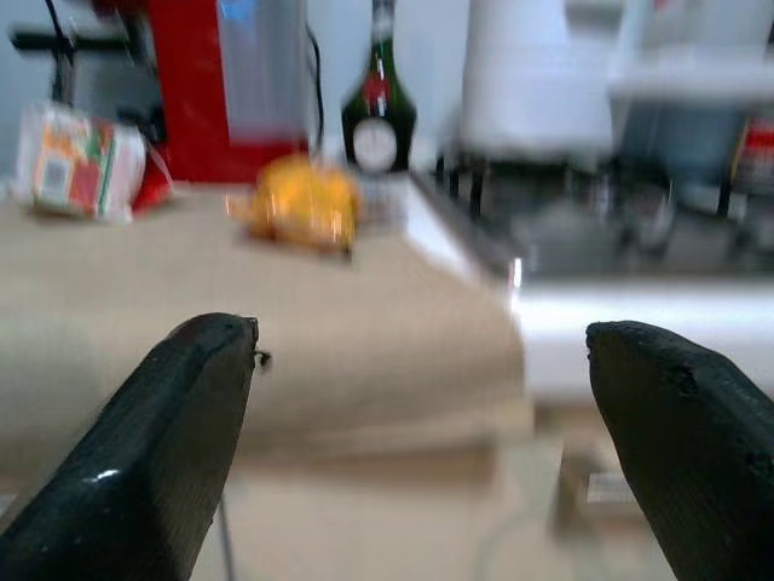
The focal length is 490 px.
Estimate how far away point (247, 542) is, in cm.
27.8
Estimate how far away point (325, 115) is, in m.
0.714
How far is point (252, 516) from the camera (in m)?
0.271
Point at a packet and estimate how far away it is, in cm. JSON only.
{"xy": [296, 200], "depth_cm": 30.9}
